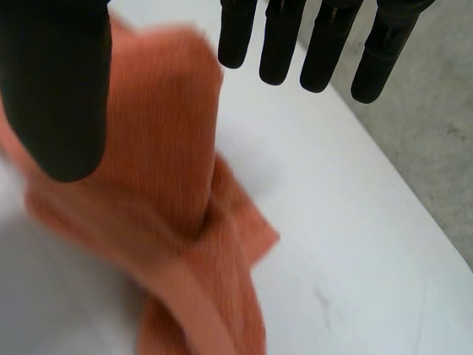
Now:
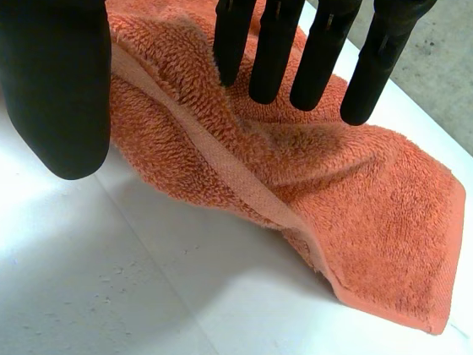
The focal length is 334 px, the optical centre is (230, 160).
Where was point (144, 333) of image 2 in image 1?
[11, 290]
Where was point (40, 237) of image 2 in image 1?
out of view
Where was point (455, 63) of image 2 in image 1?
hidden
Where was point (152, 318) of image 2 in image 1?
[21, 277]
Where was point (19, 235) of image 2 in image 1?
out of view
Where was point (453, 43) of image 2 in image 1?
hidden
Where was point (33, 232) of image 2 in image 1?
out of view
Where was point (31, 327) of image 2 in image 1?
out of view
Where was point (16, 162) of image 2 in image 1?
out of view
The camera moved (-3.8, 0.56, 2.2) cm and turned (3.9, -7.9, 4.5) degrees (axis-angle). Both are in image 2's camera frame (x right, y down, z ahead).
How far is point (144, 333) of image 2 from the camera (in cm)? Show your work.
Same point in image 1: (11, 290)
Lens distortion: small
Without the rotation = (11, 290) rotated by (-3.9, 7.9, -4.5) degrees = (77, 321)
Shift in x = 77 − 144 = -67 px
Pixels from centre = 77 − 230 = -153 px
Depth = (focal length × move right − pixels from centre × move ahead) ÷ shift = (334 × (-3.8) − (-153) × 2.2) ÷ (-67) = (-1269.2 − (-336.6)) ÷ (-67) = -932.6 ÷ (-67) = 13.9 cm
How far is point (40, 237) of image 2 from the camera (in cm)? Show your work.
Same point in image 1: out of view, so can't triangulate
Depth by eye ≈ 13.7 cm
